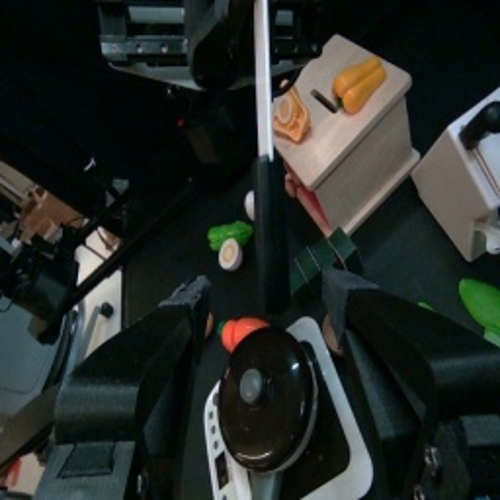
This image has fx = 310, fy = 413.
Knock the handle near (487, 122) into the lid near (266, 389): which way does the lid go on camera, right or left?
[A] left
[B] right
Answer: A
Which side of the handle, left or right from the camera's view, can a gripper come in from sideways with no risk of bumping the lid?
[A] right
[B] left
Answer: A
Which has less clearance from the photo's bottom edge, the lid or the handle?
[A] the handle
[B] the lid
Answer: B
